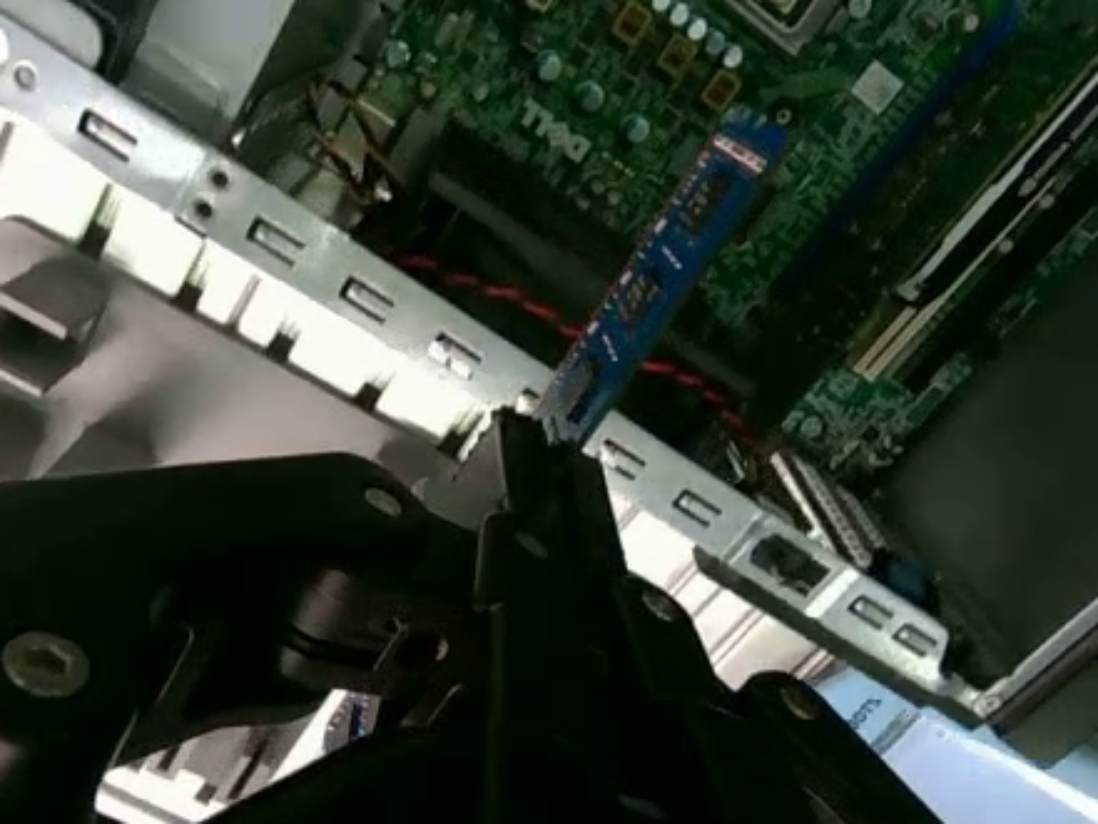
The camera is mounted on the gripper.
How far is the ram from me, looking through this camera?
[1] 15.1cm
[2] 7.8cm
[3] 4.0cm
[4] 2.0cm
[1] 15.1cm
How long is the ram?
[1] 21.7cm
[2] 13.8cm
[3] 5.6cm
[4] 8.8cm
[3] 5.6cm
Compute the depth of the motherboard in camera coordinates.
[1] 271.4cm
[2] 134.1cm
[3] 32.8cm
[4] 66.3cm
[3] 32.8cm
